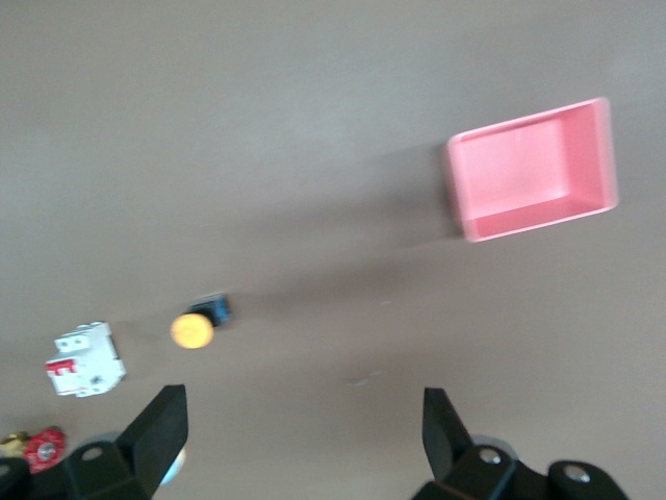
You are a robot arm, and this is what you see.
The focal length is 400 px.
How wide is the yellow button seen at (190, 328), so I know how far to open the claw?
4.4cm
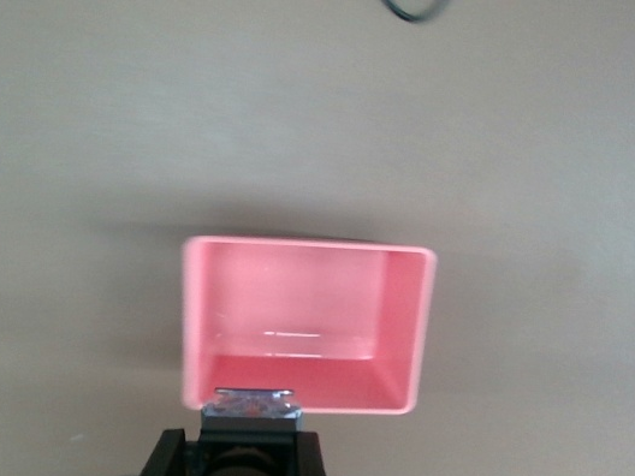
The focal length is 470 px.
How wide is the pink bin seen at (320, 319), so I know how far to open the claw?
14.9cm
